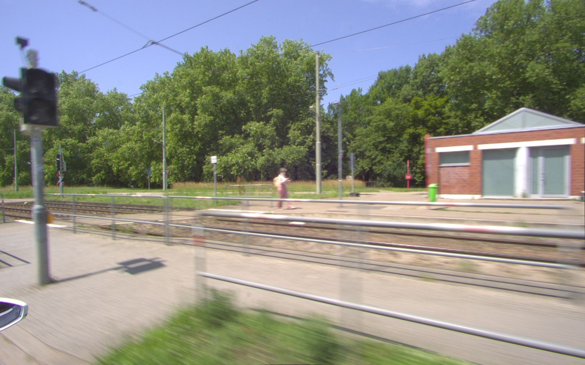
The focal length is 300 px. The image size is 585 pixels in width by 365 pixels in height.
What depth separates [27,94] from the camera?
4.00 m

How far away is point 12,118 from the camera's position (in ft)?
205

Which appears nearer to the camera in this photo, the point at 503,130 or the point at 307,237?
the point at 307,237

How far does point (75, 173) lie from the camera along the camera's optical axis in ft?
206

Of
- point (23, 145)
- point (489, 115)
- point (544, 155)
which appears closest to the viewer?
point (544, 155)

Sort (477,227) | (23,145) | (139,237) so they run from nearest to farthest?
(139,237)
(477,227)
(23,145)

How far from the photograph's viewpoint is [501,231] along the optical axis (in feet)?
25.3

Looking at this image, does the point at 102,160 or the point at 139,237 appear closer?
the point at 139,237

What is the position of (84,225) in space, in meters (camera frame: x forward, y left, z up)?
(9.45, 6.59, -1.15)

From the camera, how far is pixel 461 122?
36.1 m

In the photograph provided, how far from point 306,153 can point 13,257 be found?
3828 centimetres

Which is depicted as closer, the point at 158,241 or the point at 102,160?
the point at 158,241

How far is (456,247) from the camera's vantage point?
641 centimetres

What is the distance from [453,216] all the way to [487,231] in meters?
1.63

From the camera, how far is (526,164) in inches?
572

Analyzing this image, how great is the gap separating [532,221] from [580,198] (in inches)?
336

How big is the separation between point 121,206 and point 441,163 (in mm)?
18497

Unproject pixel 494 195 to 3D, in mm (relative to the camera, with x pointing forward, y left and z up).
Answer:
(15417, -10421, -383)

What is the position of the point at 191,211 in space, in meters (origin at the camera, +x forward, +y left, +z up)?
(13.49, 4.59, -1.02)

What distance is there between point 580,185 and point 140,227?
1840 centimetres

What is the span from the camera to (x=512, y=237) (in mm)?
7534

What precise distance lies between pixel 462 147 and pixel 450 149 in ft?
1.82

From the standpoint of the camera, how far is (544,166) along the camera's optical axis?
1436 centimetres
